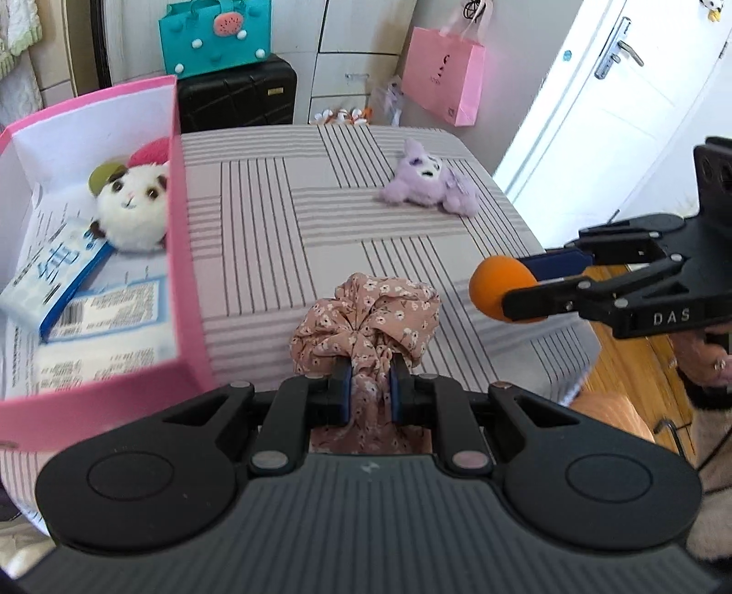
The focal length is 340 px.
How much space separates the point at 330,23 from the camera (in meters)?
0.890

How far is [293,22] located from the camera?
32.84 inches

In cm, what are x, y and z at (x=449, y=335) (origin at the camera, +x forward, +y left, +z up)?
(27.7, -6.7, -4.4)

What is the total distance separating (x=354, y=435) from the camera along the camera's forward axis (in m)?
0.123

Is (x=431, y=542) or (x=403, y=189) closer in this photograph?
(x=431, y=542)

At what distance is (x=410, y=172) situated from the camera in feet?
1.131

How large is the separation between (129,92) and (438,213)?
347 millimetres

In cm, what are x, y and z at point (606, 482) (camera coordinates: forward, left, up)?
(4.2, -4.3, -3.6)

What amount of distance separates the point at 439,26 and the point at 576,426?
1.227m

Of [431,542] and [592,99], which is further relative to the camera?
[592,99]

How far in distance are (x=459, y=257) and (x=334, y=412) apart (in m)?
0.261

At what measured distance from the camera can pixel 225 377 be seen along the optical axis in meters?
0.215

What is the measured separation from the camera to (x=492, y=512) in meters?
0.042

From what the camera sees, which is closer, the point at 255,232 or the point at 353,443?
the point at 353,443

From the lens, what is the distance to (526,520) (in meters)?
0.040

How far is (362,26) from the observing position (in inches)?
37.11

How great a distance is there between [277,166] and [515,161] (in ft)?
2.513

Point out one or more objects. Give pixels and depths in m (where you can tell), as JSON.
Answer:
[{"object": "purple plush toy", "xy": [428, 185], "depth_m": 0.341}, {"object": "floral fabric scrunchie", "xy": [366, 315], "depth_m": 0.167}, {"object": "striped table cover", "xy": [284, 215], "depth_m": 0.312}, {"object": "pink box", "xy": [185, 274]}]
